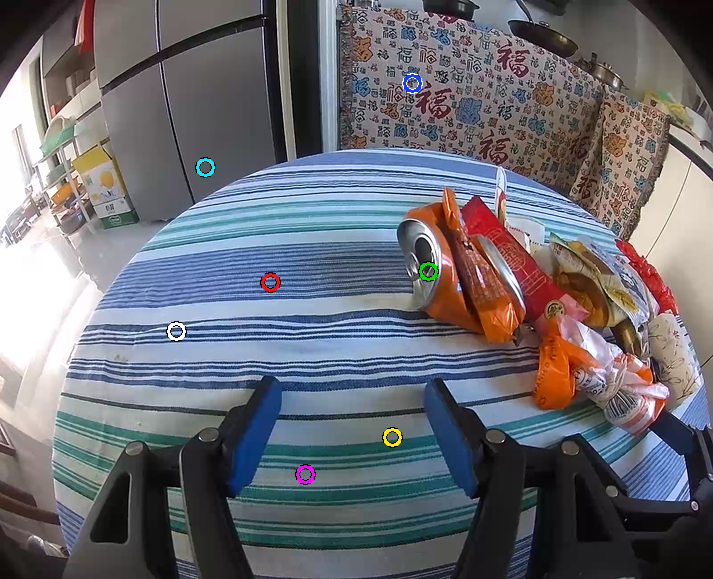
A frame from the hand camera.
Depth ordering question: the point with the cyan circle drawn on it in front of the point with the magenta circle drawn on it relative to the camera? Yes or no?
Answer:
No.
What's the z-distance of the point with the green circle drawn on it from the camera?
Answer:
Around 120 millimeters.
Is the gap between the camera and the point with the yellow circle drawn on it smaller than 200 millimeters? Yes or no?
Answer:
Yes.
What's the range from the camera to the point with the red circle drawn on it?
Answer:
About 154 millimeters.
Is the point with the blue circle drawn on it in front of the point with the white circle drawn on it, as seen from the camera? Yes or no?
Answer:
No.
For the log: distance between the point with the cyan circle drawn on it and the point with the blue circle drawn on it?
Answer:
They're about 786 millimeters apart.
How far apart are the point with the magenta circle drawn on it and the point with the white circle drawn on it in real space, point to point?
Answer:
My estimate is 104 millimeters.
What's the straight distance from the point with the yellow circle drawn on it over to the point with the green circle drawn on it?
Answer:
Just about 74 millimeters.
